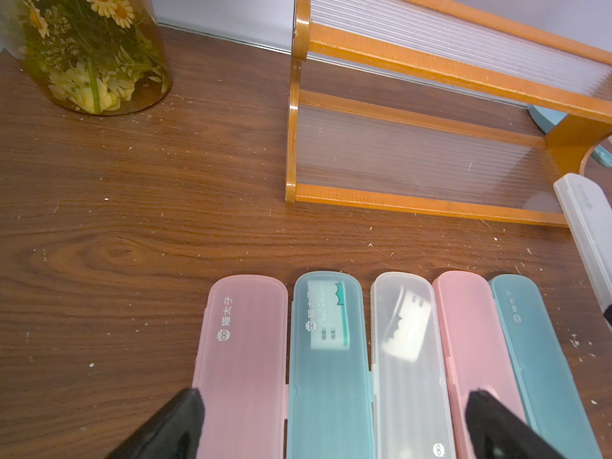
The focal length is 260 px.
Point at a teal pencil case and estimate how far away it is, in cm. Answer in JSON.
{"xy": [330, 386], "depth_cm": 23.5}
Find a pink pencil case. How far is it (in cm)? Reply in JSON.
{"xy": [241, 356], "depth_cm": 22.7}
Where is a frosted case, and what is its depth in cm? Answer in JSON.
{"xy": [409, 378], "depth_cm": 25.8}
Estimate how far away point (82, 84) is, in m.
0.291
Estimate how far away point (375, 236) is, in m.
0.341
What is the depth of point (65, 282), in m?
0.235
